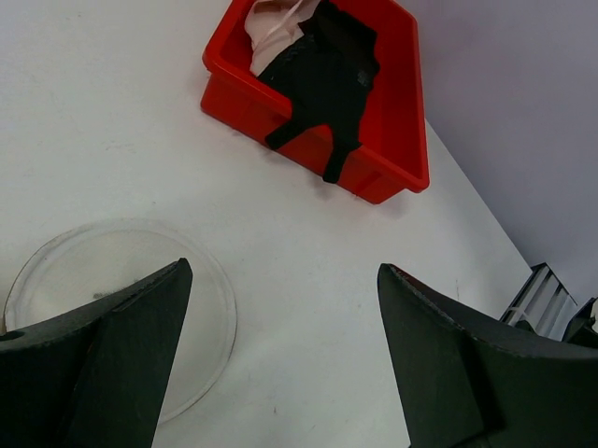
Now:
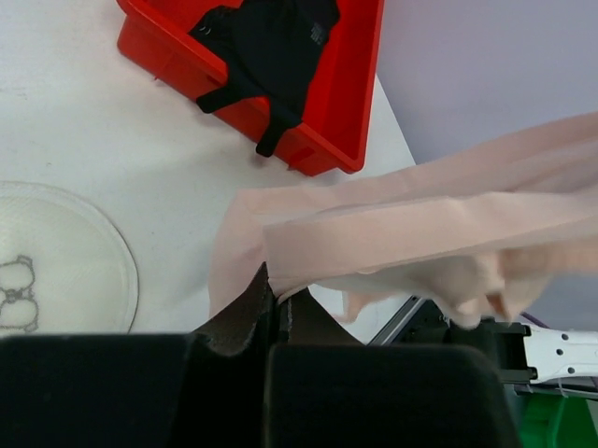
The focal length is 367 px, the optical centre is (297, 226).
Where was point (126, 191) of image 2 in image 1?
[217, 223]
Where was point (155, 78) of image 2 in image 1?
[232, 129]
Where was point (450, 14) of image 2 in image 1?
[483, 45]
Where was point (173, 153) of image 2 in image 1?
[252, 189]
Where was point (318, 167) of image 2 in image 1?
[384, 193]
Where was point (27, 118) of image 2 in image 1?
[136, 167]
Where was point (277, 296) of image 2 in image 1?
on the gripper
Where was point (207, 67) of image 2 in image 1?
[279, 107]
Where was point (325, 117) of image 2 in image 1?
[381, 150]
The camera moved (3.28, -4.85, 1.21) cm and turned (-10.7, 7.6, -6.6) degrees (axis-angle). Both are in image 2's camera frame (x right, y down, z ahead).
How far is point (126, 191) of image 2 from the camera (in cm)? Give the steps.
Same point in image 1: (217, 223)
Lens distortion: small
Without the rotation = (217, 223) rotated by (10.7, -7.6, 6.6) degrees = (167, 139)
Parallax in y = 139 − 191 = -52 px
Pixels from centre = 139 − 226 = -87 px
Depth = (focal length × move down − pixels from centre × move ahead) / parallax = (367 × (-4.85) − (-87) × 1.21) / (-52) = (-1779.95 − (-105.27)) / (-52) = -1674.68 / (-52) = 32.2 cm
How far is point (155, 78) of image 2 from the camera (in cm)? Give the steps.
Same point in image 1: (232, 129)
Lens distortion: small
Without the rotation = (232, 129) rotated by (10.7, -7.6, 6.6) degrees = (191, 35)
Parallax in y = 35 − 78 = -43 px
Pixels from centre = 35 − 226 = -191 px
Depth = (focal length × move down − pixels from centre × move ahead) / parallax = (367 × (-4.85) − (-191) × 1.21) / (-43) = (-1779.95 − (-231.11)) / (-43) = -1548.84 / (-43) = 36.0 cm
